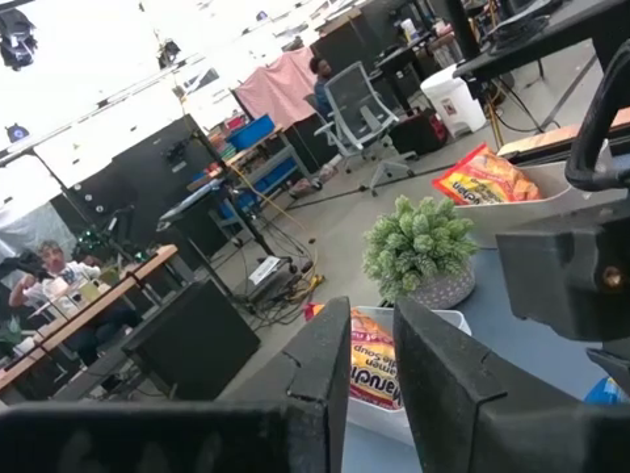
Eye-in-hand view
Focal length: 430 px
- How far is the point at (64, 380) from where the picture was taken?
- 8 feet
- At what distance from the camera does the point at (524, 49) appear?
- 3 feet
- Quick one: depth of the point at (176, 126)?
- 11 feet
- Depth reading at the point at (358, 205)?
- 13 feet
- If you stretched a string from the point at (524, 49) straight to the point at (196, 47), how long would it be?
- 15 feet
